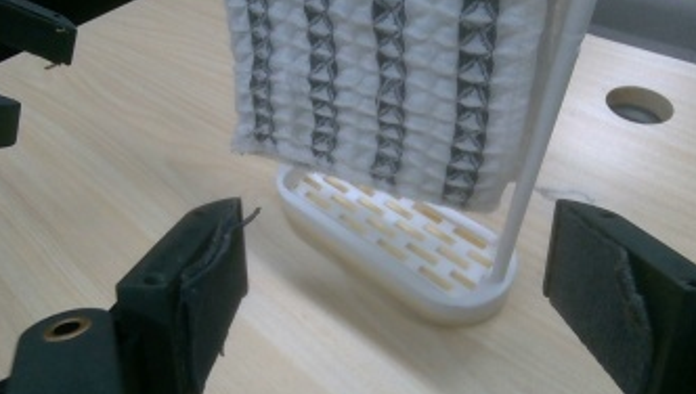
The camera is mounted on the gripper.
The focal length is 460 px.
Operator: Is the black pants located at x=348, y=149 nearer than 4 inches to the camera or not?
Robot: Not found
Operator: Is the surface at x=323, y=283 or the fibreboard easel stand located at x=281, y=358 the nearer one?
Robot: No fibreboard easel stand in view
